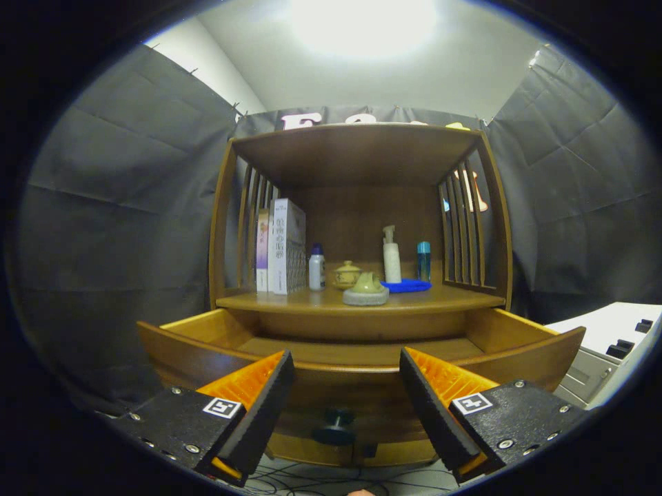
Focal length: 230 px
1. Tell me how far into the scene the white pump bottle seen at <392, 254> sits, measured from the camera.
586 mm
2. Tell me how far into the scene the surface at <310, 372> sits, measured from the camera.
148 mm
3. Tell me how far into the scene the small yellow lidded jar seen at <347, 274> sits, measured from the camera.
557 mm
4. Tell me how far into the scene the teal bottle seen at <423, 262> sits, measured from the camera.
562 mm
